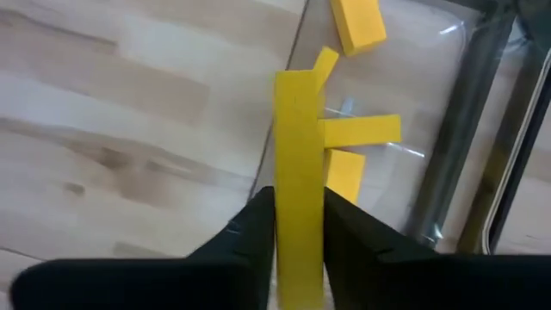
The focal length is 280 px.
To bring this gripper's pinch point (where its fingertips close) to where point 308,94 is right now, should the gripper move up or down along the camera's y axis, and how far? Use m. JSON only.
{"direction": "up", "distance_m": 0.037}

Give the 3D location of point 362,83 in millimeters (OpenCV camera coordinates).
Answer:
(85, -68, 269)

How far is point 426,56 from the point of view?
266mm

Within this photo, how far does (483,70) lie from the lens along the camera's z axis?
0.26 metres

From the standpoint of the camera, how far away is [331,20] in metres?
0.26

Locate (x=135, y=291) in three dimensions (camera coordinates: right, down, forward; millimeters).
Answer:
(-17, 17, 34)

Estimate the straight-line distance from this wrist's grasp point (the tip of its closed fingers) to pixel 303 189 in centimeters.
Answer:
2.3

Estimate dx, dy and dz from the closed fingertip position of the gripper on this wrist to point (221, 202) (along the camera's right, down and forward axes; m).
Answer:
(-0.064, 0.031, 0.170)

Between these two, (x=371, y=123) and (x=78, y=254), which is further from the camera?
(x=78, y=254)

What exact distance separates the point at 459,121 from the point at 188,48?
267mm

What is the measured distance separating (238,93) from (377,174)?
0.16 meters

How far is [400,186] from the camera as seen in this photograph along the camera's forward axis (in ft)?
0.91

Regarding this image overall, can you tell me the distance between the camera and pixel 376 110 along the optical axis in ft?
0.89

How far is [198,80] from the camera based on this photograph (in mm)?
269

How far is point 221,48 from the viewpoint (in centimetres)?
26.7

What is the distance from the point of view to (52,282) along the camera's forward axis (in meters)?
0.03

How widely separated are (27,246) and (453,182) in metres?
0.43

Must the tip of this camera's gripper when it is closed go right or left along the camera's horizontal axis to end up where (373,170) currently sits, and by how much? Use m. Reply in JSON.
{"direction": "right", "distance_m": 0.087}

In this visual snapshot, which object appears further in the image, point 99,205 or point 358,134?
point 99,205

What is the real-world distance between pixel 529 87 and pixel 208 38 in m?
0.30

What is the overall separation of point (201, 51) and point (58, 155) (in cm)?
17.7

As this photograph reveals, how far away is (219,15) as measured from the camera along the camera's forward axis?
0.26 m

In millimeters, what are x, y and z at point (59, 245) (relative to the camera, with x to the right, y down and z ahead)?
(-220, 95, 283)

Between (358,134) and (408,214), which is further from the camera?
(408,214)

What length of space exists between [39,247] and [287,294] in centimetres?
31.7
